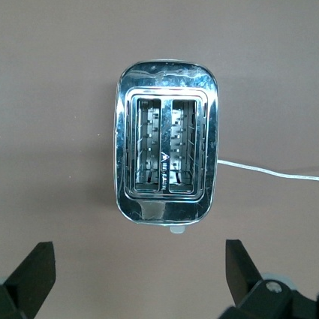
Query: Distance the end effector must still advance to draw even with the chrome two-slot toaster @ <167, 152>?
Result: I'd say 271 millimetres.
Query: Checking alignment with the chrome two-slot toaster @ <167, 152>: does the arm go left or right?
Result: The answer is right.
